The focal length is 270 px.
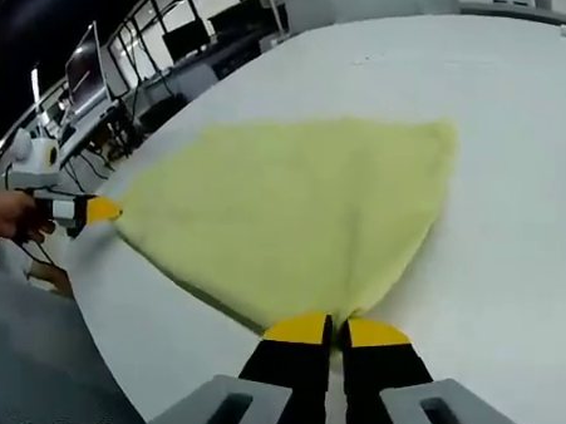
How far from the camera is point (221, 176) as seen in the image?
27.6cm

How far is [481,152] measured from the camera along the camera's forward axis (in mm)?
174

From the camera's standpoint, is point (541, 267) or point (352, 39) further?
point (352, 39)

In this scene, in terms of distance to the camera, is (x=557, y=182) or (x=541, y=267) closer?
(x=541, y=267)

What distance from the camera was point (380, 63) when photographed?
0.39 metres

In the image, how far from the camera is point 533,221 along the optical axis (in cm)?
11.7

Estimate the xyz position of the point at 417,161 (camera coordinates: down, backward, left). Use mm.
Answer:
(-39, -185, -104)

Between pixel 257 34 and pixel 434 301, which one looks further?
pixel 257 34

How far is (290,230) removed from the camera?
18.6 cm

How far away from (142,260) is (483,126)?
376 millimetres

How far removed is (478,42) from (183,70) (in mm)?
2344

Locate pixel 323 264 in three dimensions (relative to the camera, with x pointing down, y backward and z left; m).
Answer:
(0.031, -0.155, -0.023)

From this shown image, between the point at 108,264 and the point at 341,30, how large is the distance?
3.067ft

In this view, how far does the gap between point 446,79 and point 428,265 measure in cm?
28.6

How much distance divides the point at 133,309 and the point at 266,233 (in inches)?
6.11

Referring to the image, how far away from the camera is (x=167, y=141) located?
500mm

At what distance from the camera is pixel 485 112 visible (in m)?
0.20

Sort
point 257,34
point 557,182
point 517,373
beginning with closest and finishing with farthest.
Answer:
point 517,373 → point 557,182 → point 257,34

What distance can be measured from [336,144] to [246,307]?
16.2cm

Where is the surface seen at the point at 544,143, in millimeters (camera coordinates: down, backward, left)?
(-59, -146, -233)

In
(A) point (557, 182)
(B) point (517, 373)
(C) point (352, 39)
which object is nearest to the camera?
(B) point (517, 373)

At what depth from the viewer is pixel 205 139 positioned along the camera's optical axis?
0.38m

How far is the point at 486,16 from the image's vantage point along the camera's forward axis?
51.0cm
